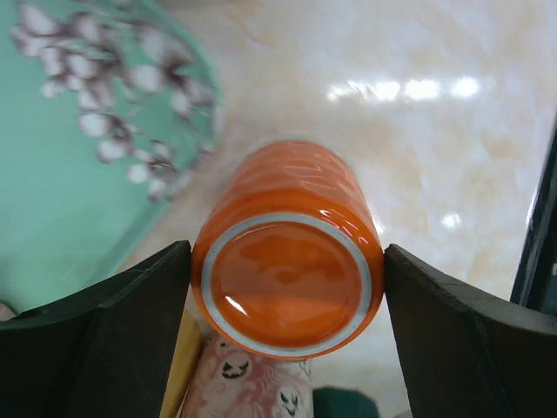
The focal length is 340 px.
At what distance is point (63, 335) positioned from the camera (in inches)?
2.58

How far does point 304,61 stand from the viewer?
184 mm

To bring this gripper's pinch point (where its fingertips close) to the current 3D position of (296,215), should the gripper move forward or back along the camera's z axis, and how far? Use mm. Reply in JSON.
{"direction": "back", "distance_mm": 31}

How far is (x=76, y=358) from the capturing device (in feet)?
0.228

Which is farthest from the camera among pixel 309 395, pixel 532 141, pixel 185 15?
pixel 309 395

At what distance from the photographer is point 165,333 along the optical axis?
0.118 meters

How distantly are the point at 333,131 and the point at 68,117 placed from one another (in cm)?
15.4

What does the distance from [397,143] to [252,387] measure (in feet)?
0.541

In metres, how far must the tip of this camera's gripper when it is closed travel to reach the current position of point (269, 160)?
0.047

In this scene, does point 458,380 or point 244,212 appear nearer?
point 458,380

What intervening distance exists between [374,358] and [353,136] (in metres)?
0.172

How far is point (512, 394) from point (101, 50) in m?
0.219

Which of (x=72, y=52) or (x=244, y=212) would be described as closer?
(x=244, y=212)

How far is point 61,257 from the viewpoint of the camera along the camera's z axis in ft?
0.755

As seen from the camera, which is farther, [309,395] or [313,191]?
[309,395]

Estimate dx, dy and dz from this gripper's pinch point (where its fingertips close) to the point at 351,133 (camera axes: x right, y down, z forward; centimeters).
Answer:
(3.9, -6.3, 4.8)

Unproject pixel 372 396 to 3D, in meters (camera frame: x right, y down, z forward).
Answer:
(0.074, 0.153, 0.276)

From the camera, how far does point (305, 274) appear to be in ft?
0.416

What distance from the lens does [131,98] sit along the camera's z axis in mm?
189

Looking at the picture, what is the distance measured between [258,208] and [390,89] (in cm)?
11.7

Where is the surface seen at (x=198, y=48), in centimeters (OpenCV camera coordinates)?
(-4.5, -8.5, 17.9)

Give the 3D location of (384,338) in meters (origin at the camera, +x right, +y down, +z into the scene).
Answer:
(0.076, 0.096, 0.253)

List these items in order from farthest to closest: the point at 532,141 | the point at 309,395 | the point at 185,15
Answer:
the point at 309,395 → the point at 532,141 → the point at 185,15

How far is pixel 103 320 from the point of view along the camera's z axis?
0.258ft

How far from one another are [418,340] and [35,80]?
228 mm

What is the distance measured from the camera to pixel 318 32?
0.178 meters

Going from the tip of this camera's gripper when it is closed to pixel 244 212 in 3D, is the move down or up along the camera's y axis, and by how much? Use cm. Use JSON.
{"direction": "up", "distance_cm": 1.8}
